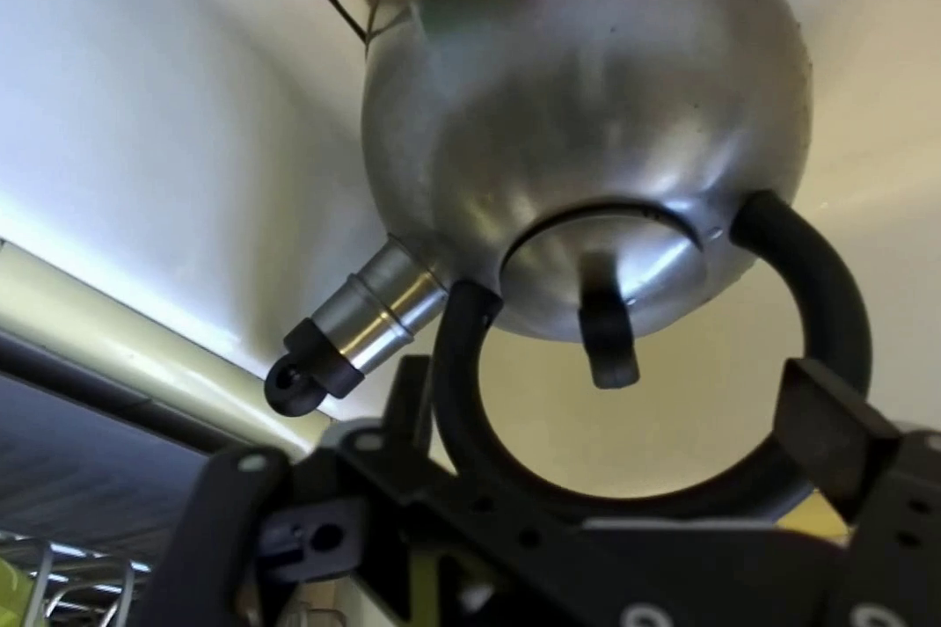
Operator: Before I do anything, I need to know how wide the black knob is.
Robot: 1.7 centimeters
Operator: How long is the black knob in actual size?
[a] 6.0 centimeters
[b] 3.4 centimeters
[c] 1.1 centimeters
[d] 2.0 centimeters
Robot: [b]
